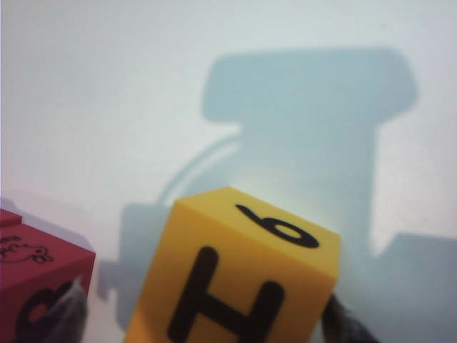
Measure the gap from the fingertips to the H-topped yellow block located at (243, 271). No need to be exact.
=> 0.02 m
